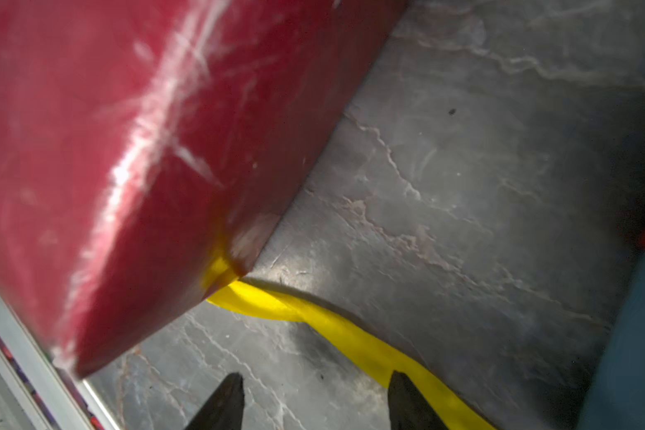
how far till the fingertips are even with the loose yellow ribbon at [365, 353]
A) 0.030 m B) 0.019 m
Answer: B)
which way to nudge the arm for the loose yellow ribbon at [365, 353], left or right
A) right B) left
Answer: A)
